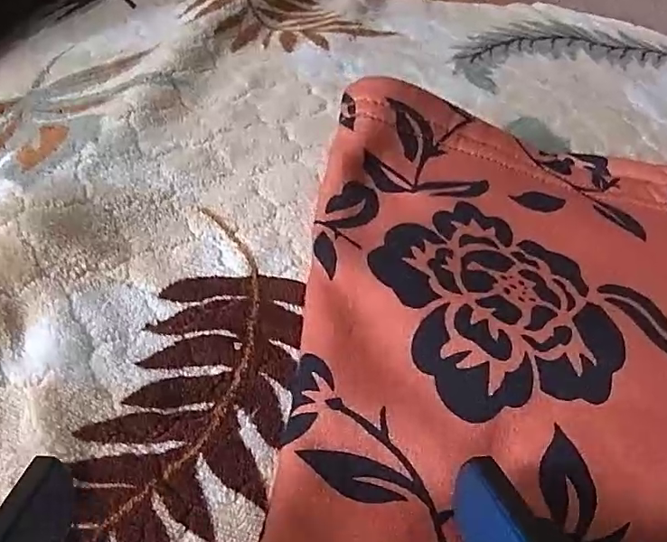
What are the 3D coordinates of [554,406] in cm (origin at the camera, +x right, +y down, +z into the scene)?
(6.1, 3.5, 13.9)

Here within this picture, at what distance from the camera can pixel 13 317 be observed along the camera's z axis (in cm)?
16.9

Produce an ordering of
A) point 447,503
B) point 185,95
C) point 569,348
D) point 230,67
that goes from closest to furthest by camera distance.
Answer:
point 447,503 → point 569,348 → point 185,95 → point 230,67

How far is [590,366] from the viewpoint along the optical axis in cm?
14.5

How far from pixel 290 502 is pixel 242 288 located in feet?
0.291

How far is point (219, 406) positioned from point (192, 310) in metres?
0.038

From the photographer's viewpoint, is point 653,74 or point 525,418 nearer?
point 525,418

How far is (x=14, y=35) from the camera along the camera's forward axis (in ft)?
1.096

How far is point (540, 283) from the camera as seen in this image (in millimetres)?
164

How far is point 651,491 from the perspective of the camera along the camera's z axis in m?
0.121

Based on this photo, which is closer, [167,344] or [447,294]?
[447,294]

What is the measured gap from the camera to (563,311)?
155 mm

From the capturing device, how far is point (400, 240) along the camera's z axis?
174 millimetres

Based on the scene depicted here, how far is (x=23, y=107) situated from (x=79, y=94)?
3.6 centimetres

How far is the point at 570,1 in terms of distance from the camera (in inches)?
17.02

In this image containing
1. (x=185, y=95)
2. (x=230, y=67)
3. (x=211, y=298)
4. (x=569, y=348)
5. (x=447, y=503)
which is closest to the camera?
(x=447, y=503)

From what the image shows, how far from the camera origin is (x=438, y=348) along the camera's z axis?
149mm

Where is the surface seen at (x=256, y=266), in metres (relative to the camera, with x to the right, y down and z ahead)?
(-0.029, -0.002, 0.204)

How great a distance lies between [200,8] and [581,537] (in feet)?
1.139

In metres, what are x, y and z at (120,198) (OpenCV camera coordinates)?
(-0.086, -0.031, 0.214)

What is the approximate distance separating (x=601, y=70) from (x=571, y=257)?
0.742 ft

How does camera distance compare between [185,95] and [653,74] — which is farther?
[653,74]

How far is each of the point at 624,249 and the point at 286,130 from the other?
0.162 meters
